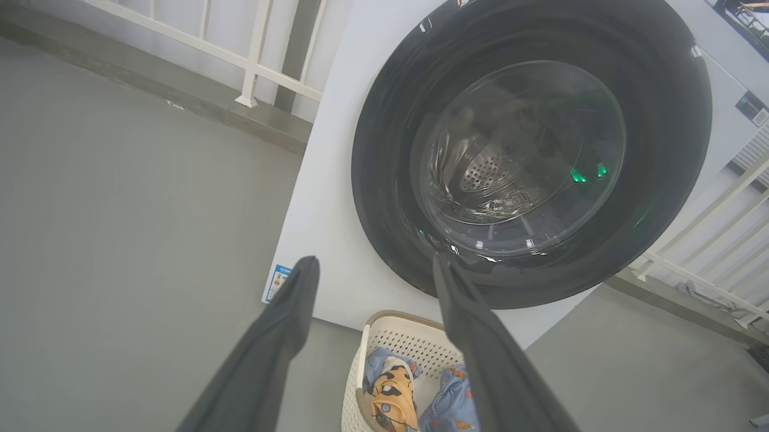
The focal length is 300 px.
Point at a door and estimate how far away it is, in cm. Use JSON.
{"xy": [384, 180], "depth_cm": 42.8}
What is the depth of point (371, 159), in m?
0.406
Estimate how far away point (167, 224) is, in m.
0.675
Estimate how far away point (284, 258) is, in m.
0.536
